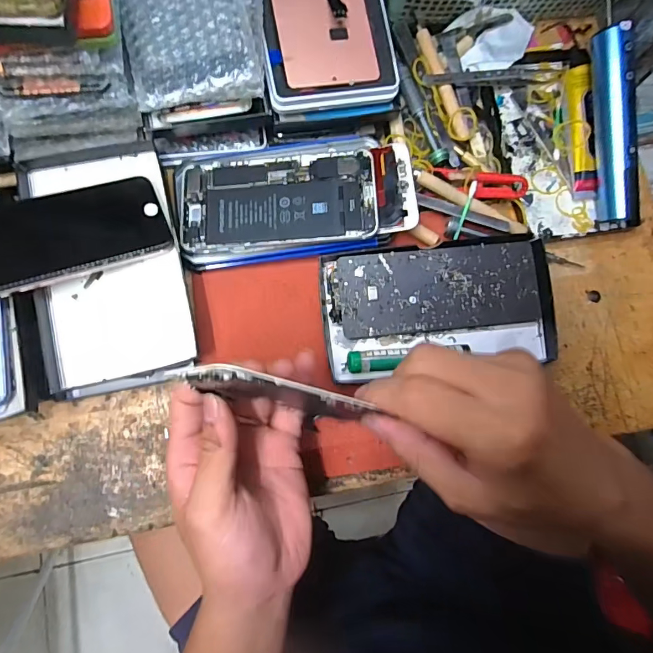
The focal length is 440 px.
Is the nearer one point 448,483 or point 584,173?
point 448,483

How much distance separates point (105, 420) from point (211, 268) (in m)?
0.142

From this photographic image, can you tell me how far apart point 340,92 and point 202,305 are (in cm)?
19.8

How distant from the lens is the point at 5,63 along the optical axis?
0.274 m

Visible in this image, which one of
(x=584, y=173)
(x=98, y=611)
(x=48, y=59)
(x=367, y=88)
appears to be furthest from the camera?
(x=98, y=611)

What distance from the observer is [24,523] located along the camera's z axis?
0.315 m

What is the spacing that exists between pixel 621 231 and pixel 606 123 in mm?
93

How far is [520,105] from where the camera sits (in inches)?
15.81

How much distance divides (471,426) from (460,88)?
12.65 inches

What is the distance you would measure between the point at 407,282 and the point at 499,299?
7.5cm

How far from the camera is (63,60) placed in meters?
0.277

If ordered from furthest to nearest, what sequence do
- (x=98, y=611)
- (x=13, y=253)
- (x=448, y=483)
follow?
(x=98, y=611) → (x=13, y=253) → (x=448, y=483)

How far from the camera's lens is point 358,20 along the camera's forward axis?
0.338 metres

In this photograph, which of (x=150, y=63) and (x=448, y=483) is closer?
(x=448, y=483)

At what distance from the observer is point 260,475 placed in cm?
27.2

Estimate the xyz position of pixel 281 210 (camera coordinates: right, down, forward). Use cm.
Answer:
(-3.5, -9.2, 34.7)

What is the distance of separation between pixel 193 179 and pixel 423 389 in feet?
0.869

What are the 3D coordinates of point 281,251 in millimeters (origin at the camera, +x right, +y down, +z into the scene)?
(-36, -60, 352)

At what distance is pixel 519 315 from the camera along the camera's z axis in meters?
0.351

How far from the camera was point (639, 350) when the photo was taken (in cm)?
37.2

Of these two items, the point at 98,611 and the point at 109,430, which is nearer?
the point at 109,430

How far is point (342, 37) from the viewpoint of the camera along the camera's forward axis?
1.105 ft

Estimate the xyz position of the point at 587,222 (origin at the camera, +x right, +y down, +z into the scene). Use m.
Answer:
(0.230, -0.092, 0.386)
